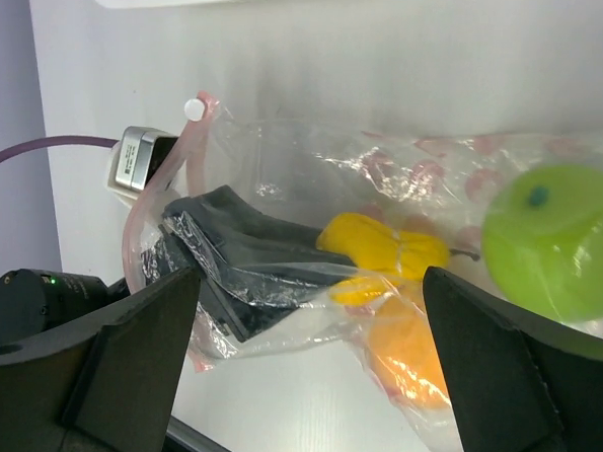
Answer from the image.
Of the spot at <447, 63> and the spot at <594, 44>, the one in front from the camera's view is the spot at <594, 44>.
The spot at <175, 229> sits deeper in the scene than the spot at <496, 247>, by 43 mm.
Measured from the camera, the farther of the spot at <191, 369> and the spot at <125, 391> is the spot at <191, 369>.
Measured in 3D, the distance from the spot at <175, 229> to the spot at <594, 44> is 268 mm.
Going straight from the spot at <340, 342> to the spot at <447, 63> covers 241 mm.
